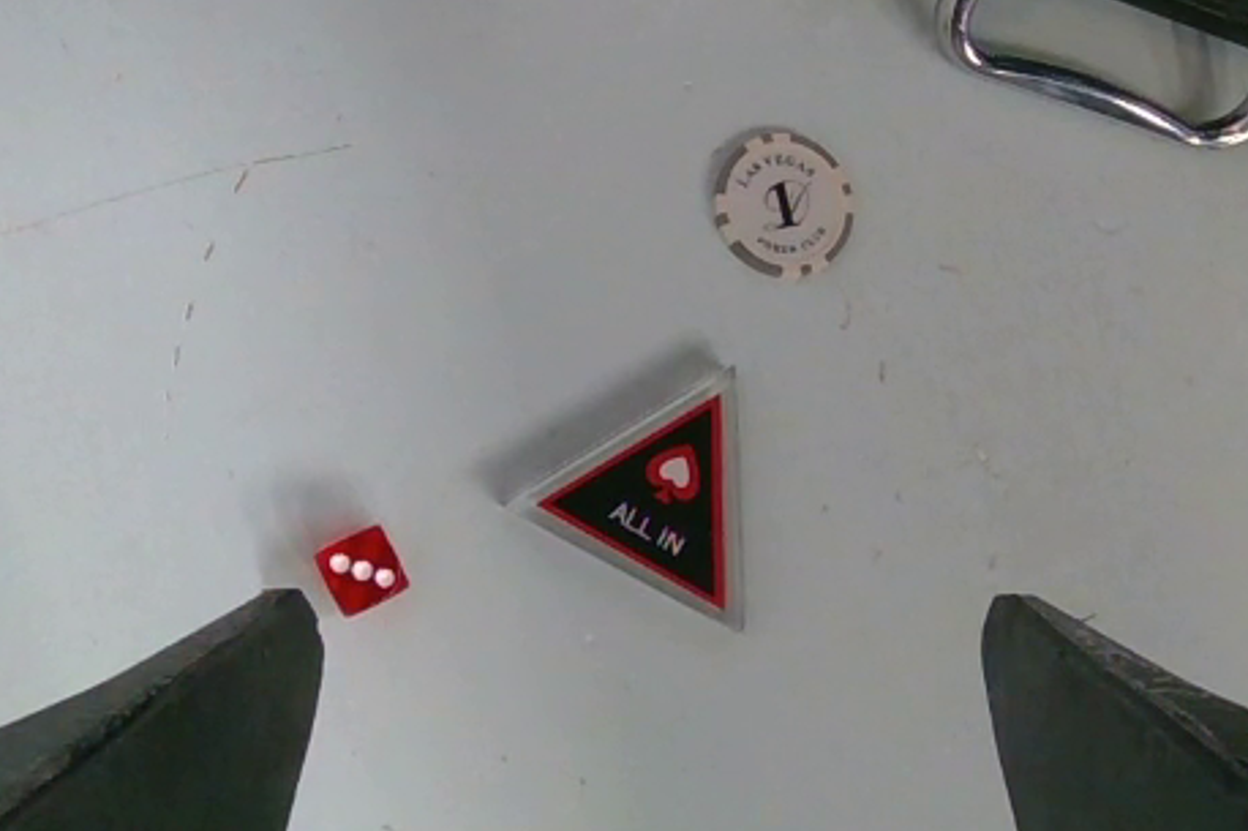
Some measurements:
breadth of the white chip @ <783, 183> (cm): 4
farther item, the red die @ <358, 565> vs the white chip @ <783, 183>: white chip
